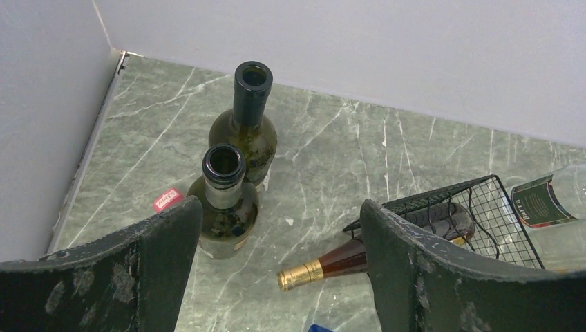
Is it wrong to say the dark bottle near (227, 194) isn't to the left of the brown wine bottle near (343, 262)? yes
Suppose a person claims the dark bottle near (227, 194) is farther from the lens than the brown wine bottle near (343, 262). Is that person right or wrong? wrong
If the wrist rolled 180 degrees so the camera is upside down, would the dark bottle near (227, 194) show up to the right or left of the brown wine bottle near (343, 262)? right
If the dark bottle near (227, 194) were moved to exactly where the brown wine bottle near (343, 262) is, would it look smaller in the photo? yes
